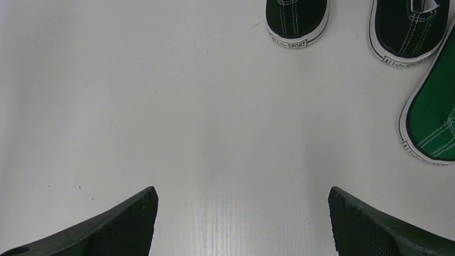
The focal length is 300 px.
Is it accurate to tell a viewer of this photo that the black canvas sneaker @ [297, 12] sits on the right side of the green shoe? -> no
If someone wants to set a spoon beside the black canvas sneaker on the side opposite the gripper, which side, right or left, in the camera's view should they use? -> right
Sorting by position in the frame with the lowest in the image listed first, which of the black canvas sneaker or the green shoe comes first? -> the green shoe
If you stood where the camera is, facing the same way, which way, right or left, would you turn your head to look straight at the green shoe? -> right
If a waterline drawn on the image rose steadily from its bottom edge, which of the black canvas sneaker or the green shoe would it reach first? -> the green shoe
